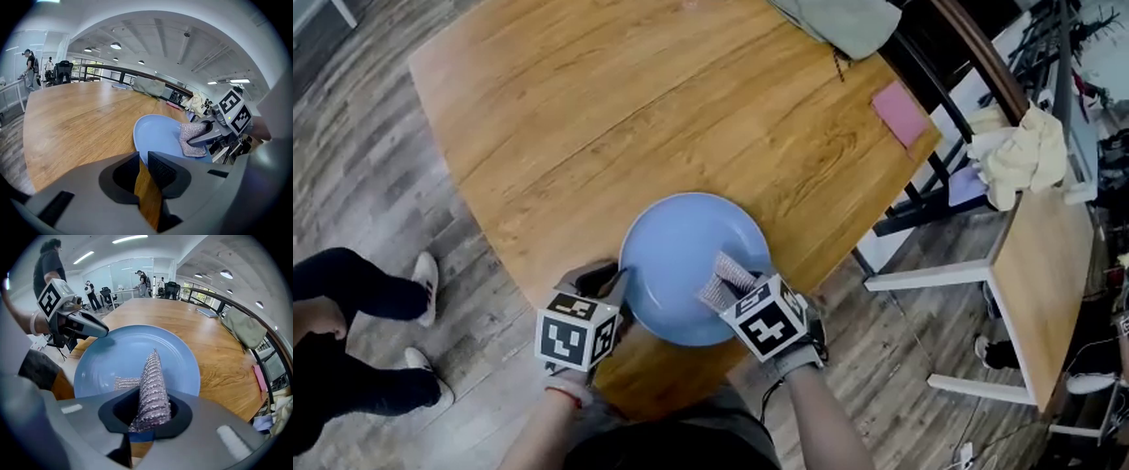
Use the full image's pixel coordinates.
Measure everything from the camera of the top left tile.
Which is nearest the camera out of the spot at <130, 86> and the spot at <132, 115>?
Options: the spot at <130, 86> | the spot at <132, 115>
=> the spot at <132, 115>
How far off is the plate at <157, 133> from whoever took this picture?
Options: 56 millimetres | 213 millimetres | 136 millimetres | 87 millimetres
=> 213 millimetres
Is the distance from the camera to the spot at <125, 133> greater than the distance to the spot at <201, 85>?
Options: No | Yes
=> No
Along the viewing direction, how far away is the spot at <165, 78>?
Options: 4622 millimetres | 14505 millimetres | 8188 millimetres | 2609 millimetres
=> 4622 millimetres
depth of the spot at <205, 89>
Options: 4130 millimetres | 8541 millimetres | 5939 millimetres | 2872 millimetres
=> 4130 millimetres
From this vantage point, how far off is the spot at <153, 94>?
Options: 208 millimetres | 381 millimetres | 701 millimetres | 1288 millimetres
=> 701 millimetres
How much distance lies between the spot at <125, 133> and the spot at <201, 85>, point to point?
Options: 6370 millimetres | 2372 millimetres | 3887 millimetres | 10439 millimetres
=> 6370 millimetres
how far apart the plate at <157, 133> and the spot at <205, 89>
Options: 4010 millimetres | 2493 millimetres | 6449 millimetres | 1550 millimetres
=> 6449 millimetres
